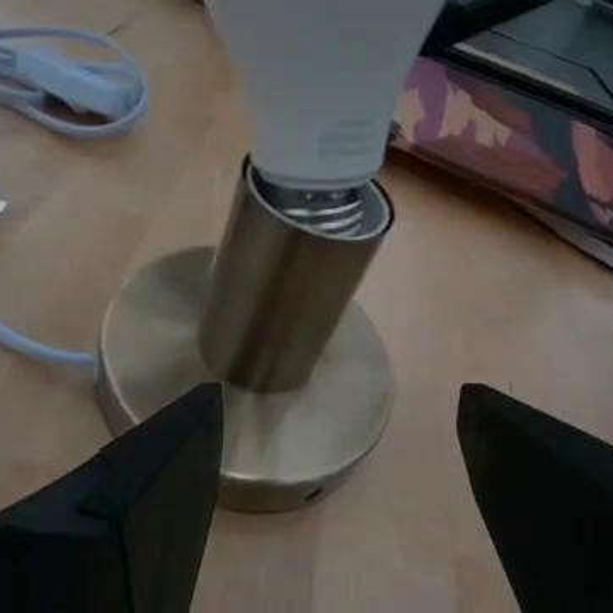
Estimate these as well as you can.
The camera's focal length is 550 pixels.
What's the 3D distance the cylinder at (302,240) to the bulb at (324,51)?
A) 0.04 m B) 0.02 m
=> A
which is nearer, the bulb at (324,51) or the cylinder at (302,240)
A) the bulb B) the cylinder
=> A
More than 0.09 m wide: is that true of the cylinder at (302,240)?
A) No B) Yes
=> A
